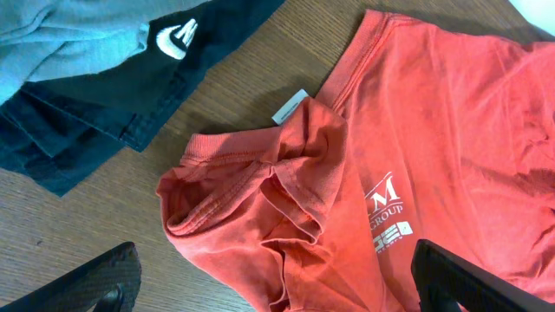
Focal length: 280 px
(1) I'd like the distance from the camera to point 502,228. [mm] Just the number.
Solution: 309
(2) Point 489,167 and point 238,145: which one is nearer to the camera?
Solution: point 238,145
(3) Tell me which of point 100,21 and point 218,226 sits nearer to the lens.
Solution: point 100,21
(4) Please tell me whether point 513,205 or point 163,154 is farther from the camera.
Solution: point 513,205
